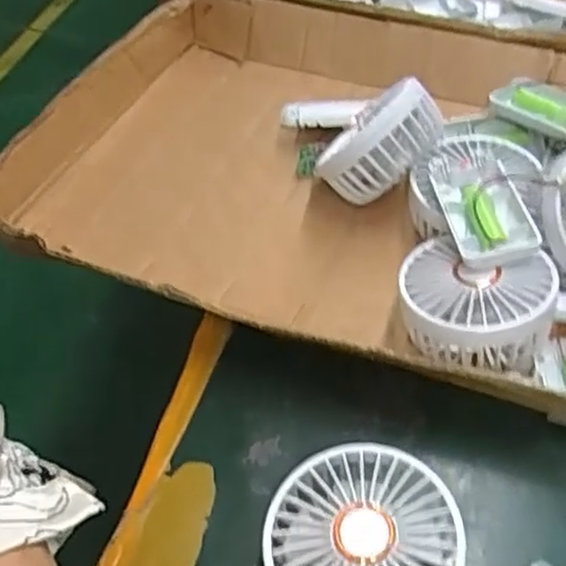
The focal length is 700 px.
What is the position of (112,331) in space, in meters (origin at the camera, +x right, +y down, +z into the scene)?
(-0.338, 0.099, 1.453)

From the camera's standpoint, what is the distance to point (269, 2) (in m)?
0.605

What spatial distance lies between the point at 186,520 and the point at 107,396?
114.1 cm

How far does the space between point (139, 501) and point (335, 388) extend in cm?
11.8

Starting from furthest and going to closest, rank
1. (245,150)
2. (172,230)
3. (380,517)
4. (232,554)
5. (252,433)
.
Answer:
(245,150) → (172,230) → (252,433) → (232,554) → (380,517)

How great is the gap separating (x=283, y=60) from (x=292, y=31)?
29mm

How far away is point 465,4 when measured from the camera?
624 millimetres

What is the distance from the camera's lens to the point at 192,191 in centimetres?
54.6

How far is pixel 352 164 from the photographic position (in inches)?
17.12

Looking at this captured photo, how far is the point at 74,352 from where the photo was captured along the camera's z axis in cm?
147.7

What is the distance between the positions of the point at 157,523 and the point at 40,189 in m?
0.261

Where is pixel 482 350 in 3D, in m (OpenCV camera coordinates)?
(0.109, 0.037, 0.371)

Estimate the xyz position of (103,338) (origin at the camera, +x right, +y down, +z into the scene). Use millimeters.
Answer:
(-357, 114, 1459)

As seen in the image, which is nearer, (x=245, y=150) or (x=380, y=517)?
(x=380, y=517)

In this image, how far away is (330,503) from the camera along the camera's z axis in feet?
1.016

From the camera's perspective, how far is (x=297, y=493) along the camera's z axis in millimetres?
317

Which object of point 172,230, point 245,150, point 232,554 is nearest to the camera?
point 232,554

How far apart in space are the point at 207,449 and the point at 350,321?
11.5 centimetres

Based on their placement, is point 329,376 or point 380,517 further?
point 329,376

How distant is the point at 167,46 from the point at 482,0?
0.962 feet

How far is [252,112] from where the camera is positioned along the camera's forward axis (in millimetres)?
588

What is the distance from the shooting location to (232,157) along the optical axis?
0.560 m
